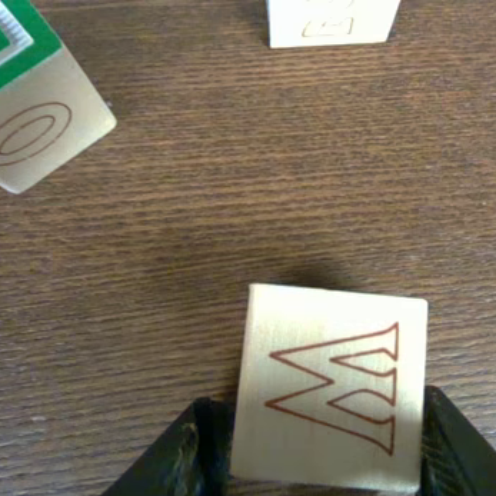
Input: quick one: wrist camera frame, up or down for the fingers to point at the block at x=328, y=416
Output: up
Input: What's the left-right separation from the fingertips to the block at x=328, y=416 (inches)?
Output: right 0.2 inches
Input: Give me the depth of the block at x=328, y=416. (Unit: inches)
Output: 3.1 inches
